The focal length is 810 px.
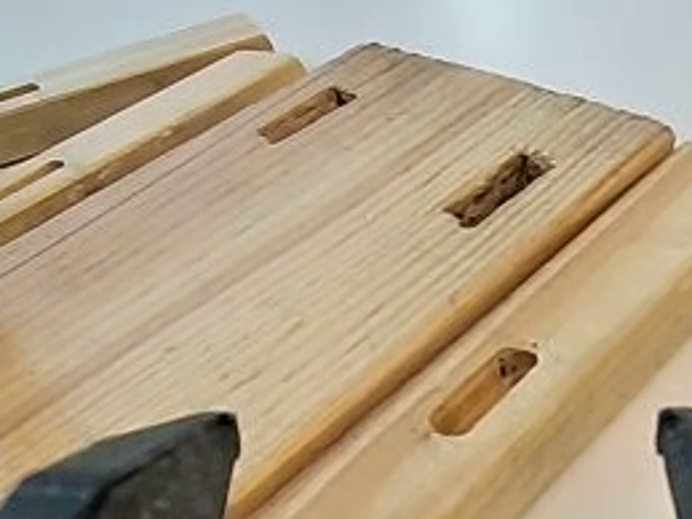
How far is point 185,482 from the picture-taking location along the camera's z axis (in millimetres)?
89

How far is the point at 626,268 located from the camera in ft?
0.59

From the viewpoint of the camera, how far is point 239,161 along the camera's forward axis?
254mm

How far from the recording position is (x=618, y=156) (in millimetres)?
206

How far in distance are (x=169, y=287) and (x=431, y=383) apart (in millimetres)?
78

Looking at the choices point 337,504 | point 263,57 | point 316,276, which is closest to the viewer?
point 337,504

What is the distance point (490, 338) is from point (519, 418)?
0.081 ft

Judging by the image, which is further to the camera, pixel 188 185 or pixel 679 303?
pixel 188 185

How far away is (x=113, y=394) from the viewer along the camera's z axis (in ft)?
0.61

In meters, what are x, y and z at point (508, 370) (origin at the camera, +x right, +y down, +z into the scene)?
(0.035, 0.024, 0.172)

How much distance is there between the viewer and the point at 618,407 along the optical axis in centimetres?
17.6

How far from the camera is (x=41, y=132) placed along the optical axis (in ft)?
1.13

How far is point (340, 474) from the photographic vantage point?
15.4 cm

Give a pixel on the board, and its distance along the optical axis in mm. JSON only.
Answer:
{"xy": [255, 260], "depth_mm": 213}

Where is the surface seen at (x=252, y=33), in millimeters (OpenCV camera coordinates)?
(-34, -85, 342)

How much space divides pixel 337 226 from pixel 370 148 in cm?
3.6

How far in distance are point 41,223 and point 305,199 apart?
80mm

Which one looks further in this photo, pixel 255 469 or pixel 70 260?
pixel 70 260
